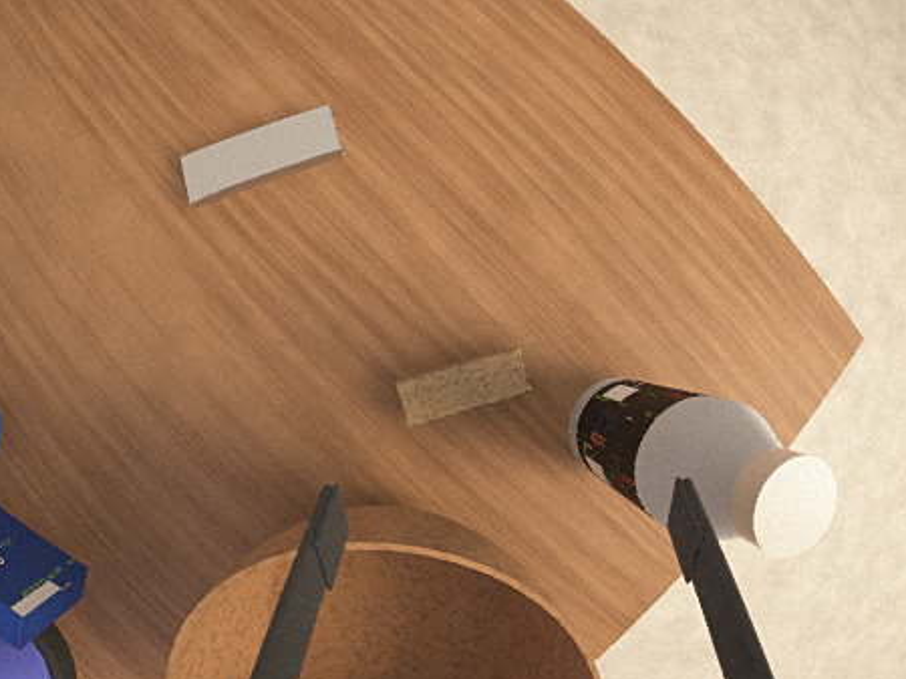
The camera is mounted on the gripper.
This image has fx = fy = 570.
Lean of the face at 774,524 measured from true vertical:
90°
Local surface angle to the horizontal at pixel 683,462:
67°
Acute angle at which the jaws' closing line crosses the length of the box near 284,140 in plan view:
17°
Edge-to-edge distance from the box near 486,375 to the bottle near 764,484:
0.028 meters
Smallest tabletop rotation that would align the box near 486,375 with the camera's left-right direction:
16°
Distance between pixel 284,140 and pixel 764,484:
0.246 meters
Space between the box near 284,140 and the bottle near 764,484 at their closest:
0.168 meters
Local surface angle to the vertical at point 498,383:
90°
